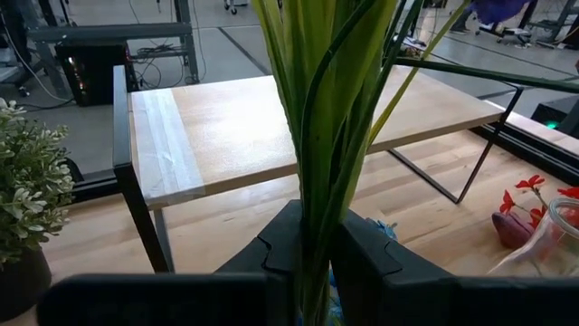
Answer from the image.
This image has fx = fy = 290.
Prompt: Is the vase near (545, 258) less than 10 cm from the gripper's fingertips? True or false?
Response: False

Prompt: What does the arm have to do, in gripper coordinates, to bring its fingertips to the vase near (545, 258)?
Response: Right by 19.2 cm; down by 9.3 cm; forward by 9.6 cm

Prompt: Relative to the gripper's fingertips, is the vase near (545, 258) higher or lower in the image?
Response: Lower

